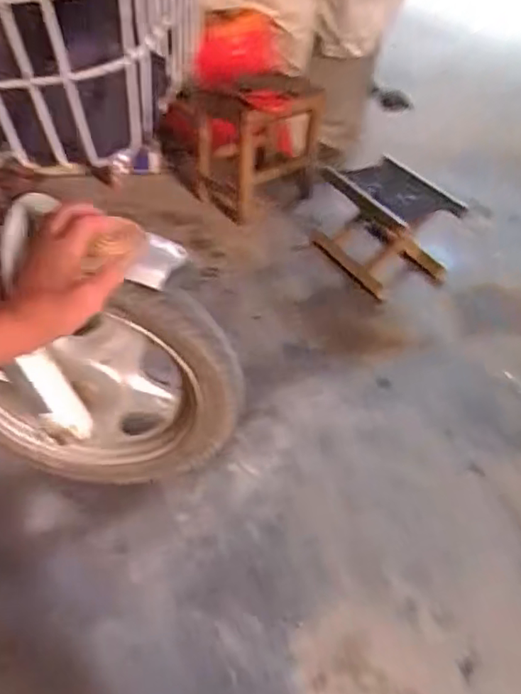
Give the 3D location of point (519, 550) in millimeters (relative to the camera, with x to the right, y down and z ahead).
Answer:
(397, 312, 842)

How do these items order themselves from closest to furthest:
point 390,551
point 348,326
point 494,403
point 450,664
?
point 450,664
point 390,551
point 494,403
point 348,326

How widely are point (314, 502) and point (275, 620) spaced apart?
0.648 feet

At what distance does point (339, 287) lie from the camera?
1257 mm

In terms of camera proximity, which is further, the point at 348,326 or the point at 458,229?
the point at 458,229

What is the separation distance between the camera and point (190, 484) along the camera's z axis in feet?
2.770

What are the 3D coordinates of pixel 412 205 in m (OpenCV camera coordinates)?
(0.357, -0.332, 1.285)

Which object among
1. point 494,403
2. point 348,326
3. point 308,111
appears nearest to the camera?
point 494,403

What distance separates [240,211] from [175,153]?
10.48 inches

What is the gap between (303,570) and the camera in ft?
2.601

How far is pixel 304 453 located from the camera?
94.3cm

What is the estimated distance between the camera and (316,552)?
0.817m

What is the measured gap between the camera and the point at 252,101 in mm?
1291

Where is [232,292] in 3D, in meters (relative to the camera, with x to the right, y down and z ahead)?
(-0.066, -0.128, 1.292)

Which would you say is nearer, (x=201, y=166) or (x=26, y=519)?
(x=26, y=519)

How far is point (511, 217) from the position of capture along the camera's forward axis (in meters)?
1.561

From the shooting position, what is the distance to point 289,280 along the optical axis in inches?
49.93

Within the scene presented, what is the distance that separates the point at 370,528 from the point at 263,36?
1368mm

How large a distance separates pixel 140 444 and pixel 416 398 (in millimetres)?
527

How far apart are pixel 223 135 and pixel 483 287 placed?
0.775 meters

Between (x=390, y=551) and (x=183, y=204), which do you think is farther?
(x=183, y=204)

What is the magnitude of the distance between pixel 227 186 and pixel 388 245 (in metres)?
0.460

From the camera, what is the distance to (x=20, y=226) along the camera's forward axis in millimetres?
557
